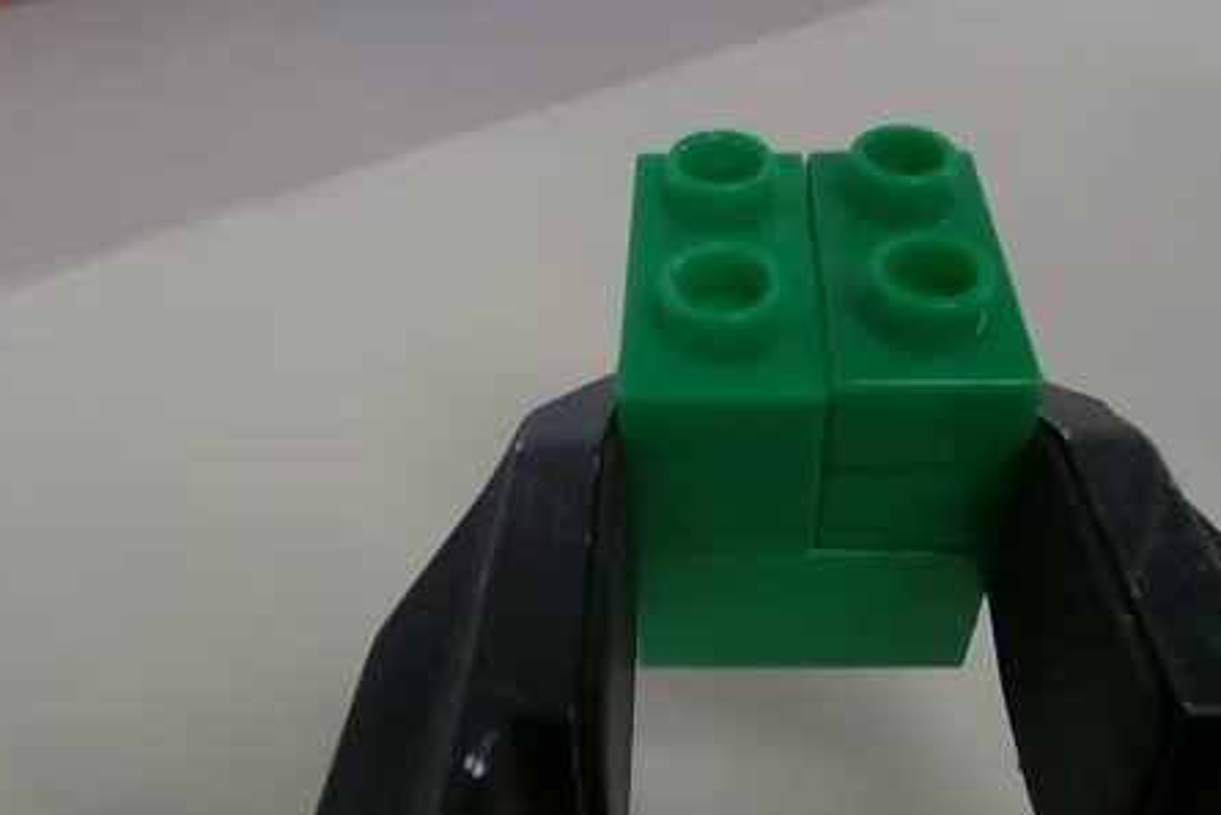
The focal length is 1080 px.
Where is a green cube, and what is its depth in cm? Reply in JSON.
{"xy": [813, 393], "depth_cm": 8.0}
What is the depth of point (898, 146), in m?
0.097
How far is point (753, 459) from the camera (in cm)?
8.4
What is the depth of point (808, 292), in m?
0.089
